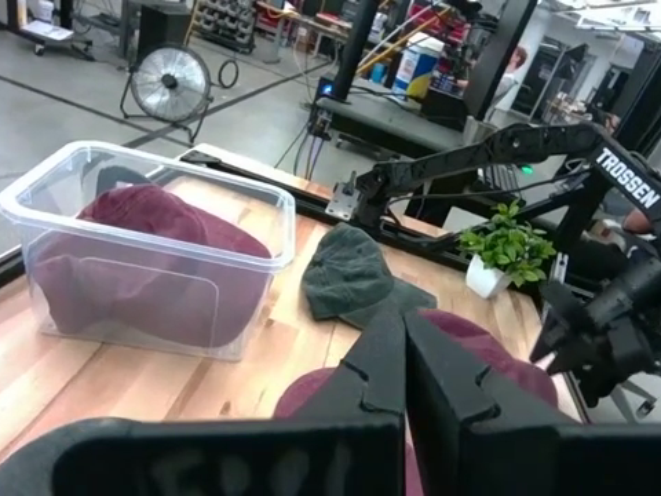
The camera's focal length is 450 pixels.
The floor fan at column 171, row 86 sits two hundred seventy-nine centimetres from the camera.
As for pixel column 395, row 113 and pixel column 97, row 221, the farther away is pixel column 395, row 113.
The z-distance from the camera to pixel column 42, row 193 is forty-four centimetres.
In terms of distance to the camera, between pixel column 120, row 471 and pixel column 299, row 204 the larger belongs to pixel column 299, row 204.
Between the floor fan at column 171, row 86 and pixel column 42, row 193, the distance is two hundred sixty-two centimetres.
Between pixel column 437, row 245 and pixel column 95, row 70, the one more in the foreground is pixel column 437, row 245.
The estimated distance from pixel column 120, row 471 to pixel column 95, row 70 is three hundred eighty-one centimetres.
